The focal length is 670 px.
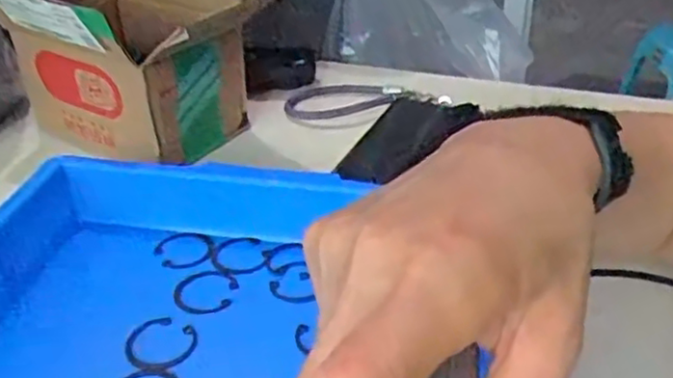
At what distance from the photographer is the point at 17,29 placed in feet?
1.667

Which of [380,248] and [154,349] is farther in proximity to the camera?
[154,349]

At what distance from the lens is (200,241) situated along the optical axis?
17.11 inches

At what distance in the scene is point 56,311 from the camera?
37.7 cm

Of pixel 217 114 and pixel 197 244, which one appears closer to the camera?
pixel 197 244

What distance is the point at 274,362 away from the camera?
34.4 centimetres

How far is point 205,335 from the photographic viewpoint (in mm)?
355

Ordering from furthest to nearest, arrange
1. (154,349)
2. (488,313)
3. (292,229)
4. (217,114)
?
(217,114), (292,229), (154,349), (488,313)

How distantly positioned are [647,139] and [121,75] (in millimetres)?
329

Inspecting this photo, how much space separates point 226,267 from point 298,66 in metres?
0.294

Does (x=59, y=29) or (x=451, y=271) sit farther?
(x=59, y=29)

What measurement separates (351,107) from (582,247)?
15.64 inches

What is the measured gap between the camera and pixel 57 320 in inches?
14.75

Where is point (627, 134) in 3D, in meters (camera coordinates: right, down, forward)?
(0.157, -0.029, 0.365)

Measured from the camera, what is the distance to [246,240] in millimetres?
431

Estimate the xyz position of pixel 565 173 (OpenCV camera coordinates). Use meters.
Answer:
(0.072, -0.005, 0.212)

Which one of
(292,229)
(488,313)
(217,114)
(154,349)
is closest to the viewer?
(488,313)

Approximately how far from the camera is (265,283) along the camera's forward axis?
0.394 meters

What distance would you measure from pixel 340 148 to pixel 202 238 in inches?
6.96

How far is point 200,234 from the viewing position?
438mm

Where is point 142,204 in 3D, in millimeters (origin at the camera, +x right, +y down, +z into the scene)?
(-124, 10, 429)

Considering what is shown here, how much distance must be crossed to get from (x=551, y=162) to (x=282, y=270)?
0.225 meters

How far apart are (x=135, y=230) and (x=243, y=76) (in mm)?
210
